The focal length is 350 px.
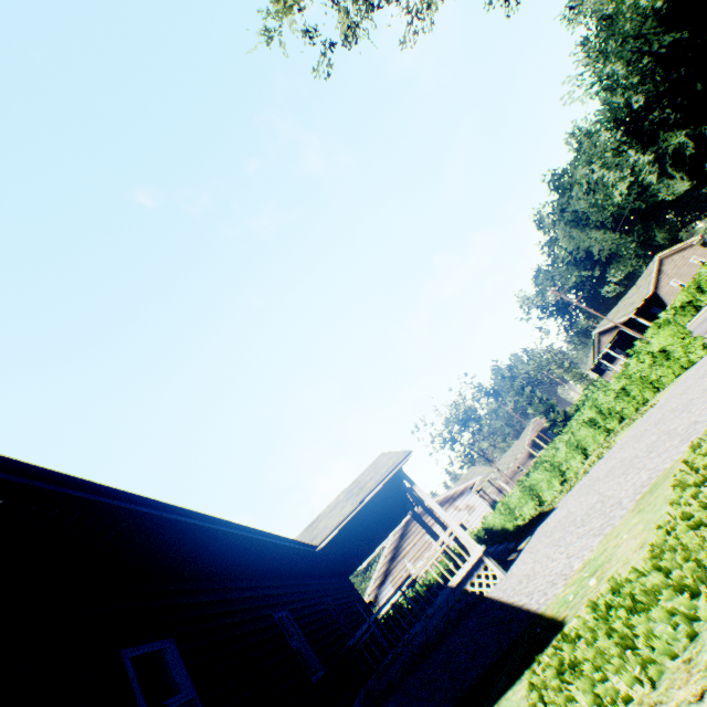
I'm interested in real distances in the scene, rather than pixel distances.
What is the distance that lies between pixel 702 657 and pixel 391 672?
1043 cm

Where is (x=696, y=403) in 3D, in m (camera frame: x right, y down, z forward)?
(8.58, 1.26, 8.84)

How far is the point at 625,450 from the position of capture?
11.8 m

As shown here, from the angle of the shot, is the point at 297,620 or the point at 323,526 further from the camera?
the point at 323,526

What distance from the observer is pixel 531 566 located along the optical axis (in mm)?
8430

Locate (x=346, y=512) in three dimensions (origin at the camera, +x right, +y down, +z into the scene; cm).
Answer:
(-24, 534, 1190)

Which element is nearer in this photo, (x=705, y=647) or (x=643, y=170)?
(x=705, y=647)

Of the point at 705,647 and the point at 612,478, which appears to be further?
the point at 612,478

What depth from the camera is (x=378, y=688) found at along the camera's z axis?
9.59m

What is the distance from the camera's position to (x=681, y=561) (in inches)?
111

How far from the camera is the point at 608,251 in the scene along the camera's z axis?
7625cm

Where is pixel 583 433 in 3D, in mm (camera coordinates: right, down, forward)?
(16065, 5586, 24656)

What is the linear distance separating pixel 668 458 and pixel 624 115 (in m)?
60.6

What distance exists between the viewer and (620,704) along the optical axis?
7.65ft

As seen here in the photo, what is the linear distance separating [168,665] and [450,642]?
267 inches

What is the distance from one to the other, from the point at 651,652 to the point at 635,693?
280 mm

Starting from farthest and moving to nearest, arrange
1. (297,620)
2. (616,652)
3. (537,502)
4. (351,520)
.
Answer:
(537,502), (351,520), (297,620), (616,652)

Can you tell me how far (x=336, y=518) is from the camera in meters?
12.3

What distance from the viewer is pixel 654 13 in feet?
125

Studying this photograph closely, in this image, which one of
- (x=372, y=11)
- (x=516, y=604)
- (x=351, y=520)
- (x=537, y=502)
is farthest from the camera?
(x=537, y=502)

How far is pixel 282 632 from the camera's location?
808 cm

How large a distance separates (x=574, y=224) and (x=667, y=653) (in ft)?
308

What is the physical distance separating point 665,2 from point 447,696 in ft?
204
